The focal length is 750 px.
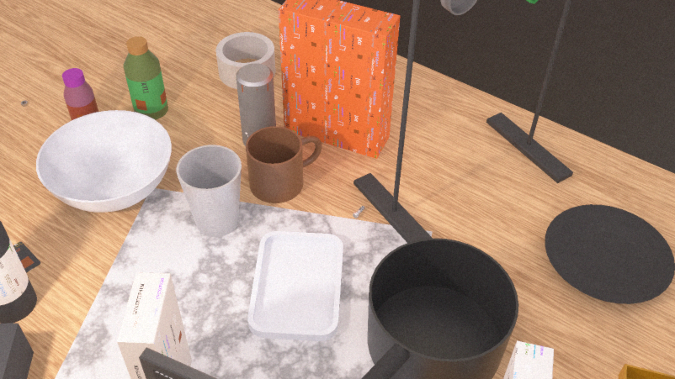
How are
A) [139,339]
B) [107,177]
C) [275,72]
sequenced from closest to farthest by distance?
[139,339] < [107,177] < [275,72]

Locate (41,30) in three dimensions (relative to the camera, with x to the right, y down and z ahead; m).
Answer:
(-0.539, -0.290, 1.358)

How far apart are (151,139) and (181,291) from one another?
260 mm

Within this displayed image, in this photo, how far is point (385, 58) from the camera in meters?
1.005

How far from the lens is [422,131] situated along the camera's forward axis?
118.6 cm

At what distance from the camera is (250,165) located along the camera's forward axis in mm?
1045

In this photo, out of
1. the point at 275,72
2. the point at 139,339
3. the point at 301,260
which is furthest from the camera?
the point at 275,72

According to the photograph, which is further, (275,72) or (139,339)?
(275,72)

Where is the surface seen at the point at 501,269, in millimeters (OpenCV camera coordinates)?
(192, 94, 880)

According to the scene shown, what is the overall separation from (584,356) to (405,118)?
0.363 m

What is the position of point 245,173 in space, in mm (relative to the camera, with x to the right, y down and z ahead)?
(-138, -24, 1117)

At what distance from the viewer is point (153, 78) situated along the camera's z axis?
1.143 meters

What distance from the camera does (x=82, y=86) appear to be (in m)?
1.102

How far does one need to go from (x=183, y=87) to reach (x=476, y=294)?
2.007ft

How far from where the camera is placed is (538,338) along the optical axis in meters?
0.929

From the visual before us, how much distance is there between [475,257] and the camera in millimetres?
908

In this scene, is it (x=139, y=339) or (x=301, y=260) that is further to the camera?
(x=301, y=260)

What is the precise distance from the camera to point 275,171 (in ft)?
3.373

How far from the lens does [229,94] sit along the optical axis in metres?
1.242

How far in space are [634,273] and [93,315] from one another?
0.705 m

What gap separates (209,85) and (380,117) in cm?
33.7

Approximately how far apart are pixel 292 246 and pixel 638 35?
6.925 ft

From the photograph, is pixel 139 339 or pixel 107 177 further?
pixel 107 177
